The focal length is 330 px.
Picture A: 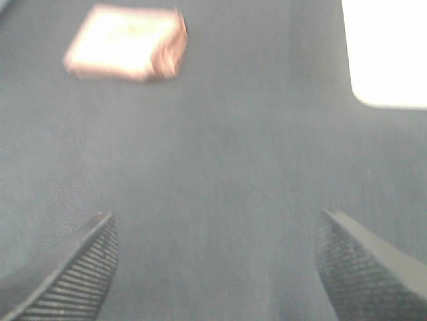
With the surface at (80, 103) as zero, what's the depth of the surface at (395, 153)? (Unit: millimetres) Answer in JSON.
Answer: {"value_mm": -97}
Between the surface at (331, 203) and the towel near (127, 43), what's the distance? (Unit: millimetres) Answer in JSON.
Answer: {"value_mm": 377}
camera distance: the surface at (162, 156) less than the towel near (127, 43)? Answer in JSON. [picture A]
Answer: {"value": true}
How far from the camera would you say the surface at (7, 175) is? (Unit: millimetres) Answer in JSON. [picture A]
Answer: {"value_mm": 441}
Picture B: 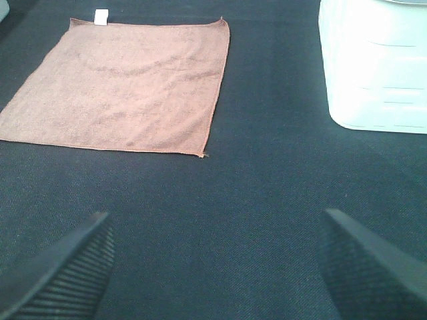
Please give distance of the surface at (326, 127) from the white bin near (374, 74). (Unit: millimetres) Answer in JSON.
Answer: {"value_mm": 108}
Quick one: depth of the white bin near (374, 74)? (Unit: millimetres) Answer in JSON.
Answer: {"value_mm": 388}
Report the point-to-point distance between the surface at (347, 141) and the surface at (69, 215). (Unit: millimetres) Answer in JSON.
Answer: {"value_mm": 373}
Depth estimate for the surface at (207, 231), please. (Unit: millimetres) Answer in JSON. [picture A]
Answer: {"value_mm": 371}
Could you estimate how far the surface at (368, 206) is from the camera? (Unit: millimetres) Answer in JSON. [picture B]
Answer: {"value_mm": 396}
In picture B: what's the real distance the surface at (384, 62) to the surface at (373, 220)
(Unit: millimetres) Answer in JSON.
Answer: {"value_mm": 178}
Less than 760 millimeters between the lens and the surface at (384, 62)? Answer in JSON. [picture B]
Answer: {"value": true}
